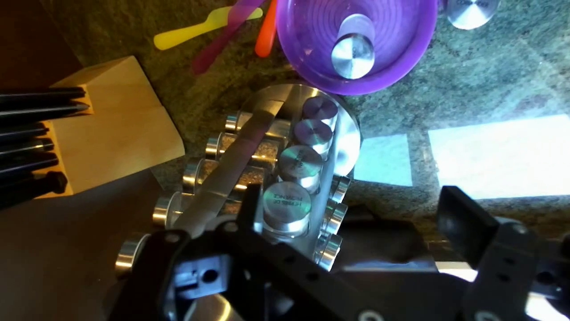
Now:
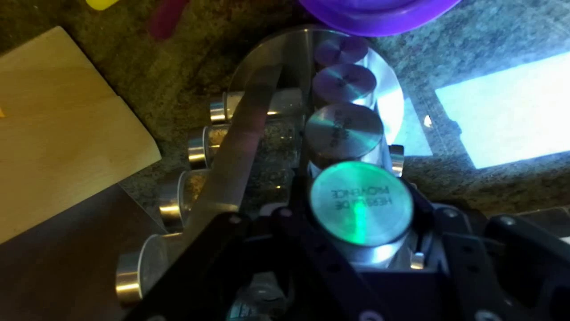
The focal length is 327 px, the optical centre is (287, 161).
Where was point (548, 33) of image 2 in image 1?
[465, 109]
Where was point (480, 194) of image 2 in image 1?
[423, 220]
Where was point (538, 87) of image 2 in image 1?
[461, 144]
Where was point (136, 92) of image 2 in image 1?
[175, 105]
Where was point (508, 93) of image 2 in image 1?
[440, 146]
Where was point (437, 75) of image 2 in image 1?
[388, 125]
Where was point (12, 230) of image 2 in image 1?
[88, 185]
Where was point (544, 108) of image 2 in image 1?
[467, 160]
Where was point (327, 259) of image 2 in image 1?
on the gripper
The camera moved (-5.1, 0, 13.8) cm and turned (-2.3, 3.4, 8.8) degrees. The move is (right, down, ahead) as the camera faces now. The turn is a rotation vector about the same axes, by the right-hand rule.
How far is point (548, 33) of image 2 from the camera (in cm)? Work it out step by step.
Match in image 1: (465, 109)
Lens distortion: small
Without the rotation = (465, 109) rotated by (2.3, -3.4, -8.8) degrees = (431, 73)
Shift in x = 431 - 548 = -117 px
Pixels from centre = 431 - 287 = 144 px
Depth = (focal length * move right - pixels from centre * move ahead) / shift = (327 * (-5.1) - 144 * 13.8) / (-117) = (-1667.7 - 1987.2) / (-117) = -3654.9 / (-117) = 31.2 cm
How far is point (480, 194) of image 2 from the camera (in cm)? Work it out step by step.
Match in image 1: (423, 220)
Lens distortion: small
Without the rotation = (423, 220) rotated by (2.3, -3.4, -8.8) degrees = (406, 186)
Shift in x = 406 - 480 = -74 px
Pixels from centre = 406 - 287 = 119 px
Depth = (focal length * move right - pixels from centre * move ahead) / shift = (327 * (-5.1) - 119 * 13.8) / (-74) = (-1667.7 - 1642.2) / (-74) = -3309.9 / (-74) = 44.7 cm
